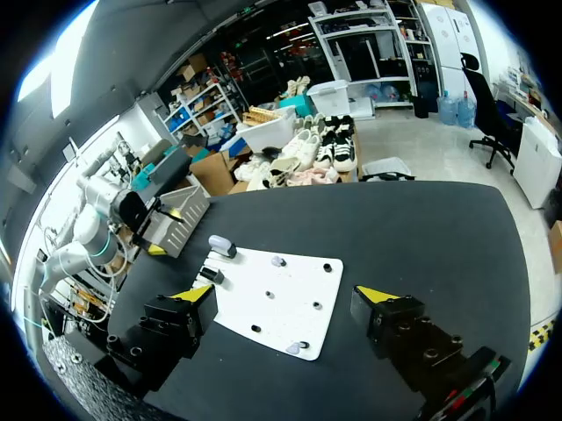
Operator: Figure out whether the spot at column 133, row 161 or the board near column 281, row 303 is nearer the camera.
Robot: The board near column 281, row 303
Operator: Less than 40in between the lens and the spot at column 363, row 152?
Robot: No
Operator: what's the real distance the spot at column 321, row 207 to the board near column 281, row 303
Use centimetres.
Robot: 20.8cm
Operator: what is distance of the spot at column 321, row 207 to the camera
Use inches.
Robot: 14.8in
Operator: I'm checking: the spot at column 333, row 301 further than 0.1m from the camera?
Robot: Yes
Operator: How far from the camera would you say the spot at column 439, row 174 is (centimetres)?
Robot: 115.2cm
